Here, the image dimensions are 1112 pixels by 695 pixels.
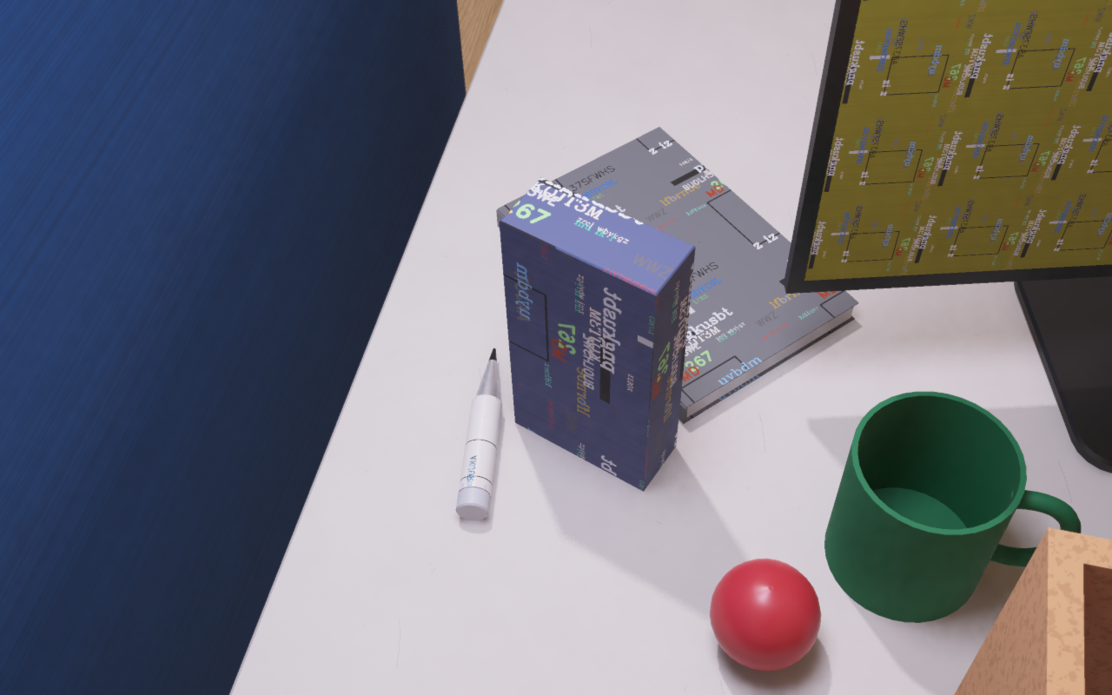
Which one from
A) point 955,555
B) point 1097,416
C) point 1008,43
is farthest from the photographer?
point 1097,416

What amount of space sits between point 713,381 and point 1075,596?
0.334m

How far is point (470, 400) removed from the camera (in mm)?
773

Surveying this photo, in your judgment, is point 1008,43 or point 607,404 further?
point 607,404

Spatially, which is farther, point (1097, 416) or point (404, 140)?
point (404, 140)

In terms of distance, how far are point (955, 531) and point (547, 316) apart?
0.751 feet

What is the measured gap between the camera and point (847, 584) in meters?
0.679

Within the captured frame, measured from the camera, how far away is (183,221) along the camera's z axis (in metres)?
0.777

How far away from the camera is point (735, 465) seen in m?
0.739

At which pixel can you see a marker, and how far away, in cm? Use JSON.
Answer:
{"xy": [480, 446], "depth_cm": 72.8}

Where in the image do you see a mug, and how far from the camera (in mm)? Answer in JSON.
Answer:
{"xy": [932, 486], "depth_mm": 711}

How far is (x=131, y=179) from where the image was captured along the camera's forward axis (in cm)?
70.6

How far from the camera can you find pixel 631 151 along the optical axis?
2.899 ft

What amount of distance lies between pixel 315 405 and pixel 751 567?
535 millimetres

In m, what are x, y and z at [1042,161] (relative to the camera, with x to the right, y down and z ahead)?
(0.247, -0.095, 0.637)

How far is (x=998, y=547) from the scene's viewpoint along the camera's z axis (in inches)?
26.42

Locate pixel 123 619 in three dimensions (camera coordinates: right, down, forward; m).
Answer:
(-0.269, 0.169, 0.781)

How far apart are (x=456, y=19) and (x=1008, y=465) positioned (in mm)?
865

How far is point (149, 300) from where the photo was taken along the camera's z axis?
749 mm
